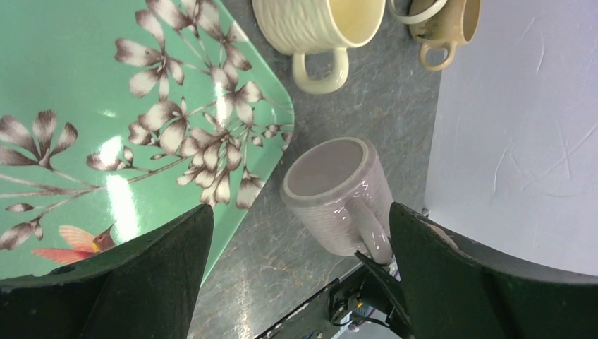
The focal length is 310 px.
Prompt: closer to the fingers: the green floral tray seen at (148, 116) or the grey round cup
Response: grey round cup

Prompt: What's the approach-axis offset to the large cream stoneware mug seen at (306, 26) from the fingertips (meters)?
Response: 0.173

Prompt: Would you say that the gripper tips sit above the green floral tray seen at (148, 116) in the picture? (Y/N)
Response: N.

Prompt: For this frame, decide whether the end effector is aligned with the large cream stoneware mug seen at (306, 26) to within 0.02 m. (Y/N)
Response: Y.

